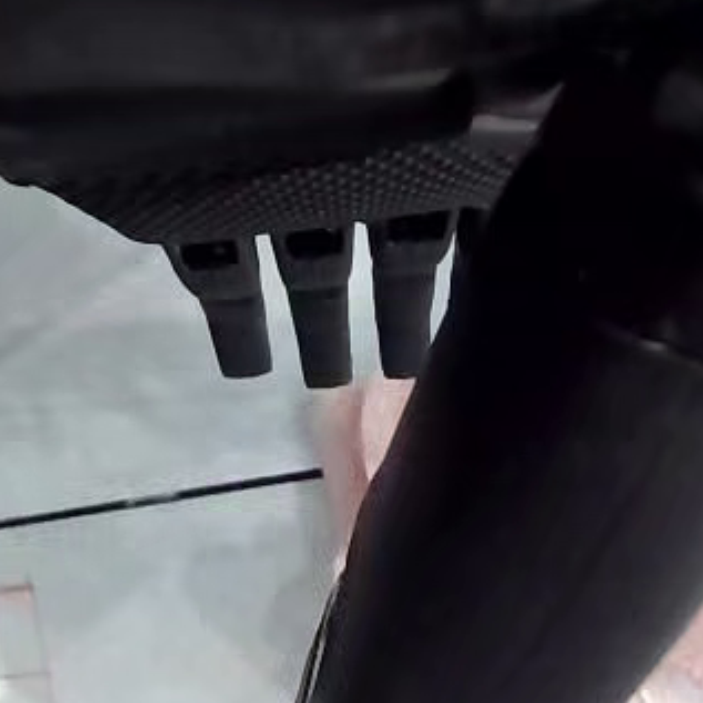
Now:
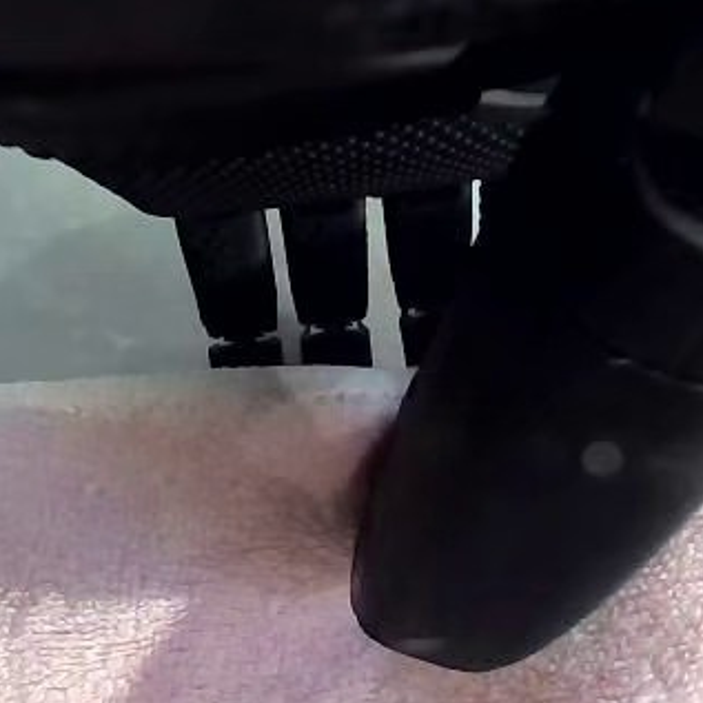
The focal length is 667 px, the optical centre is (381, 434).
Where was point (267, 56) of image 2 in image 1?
on the gripper
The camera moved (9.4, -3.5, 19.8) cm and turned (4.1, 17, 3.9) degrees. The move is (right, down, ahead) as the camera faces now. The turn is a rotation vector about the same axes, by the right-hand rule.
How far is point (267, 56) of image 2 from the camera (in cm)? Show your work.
Same point in image 1: it moves with the camera, so can't triangulate
Estimated depth ~ 5.1 cm
